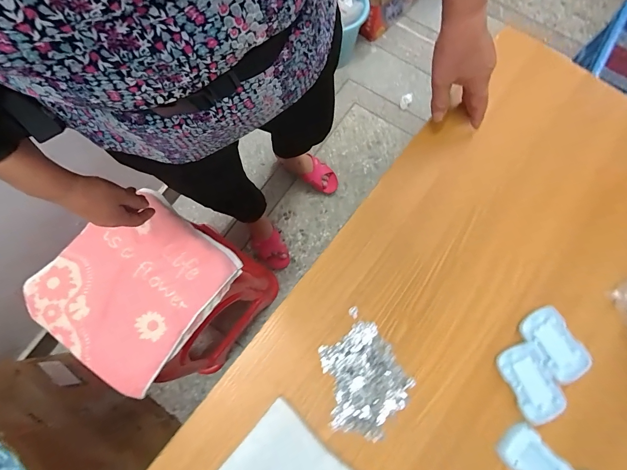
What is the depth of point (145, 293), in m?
0.68
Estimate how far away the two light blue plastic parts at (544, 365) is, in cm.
41.3
